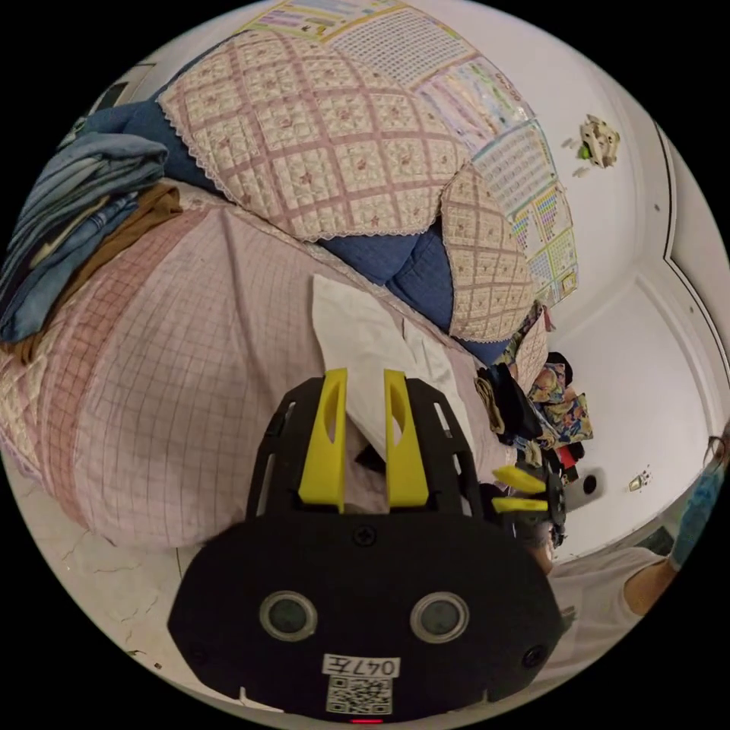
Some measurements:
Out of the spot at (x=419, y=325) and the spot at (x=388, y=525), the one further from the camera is the spot at (x=419, y=325).
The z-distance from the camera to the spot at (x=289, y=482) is 6.4 cm.
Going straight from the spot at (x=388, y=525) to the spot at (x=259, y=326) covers 32.8 cm.
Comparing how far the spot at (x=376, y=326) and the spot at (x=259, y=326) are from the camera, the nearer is the spot at (x=259, y=326).
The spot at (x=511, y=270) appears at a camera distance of 88.6 cm.
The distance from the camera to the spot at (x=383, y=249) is 63.2 cm.
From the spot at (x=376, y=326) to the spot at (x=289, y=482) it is 51.8 cm.
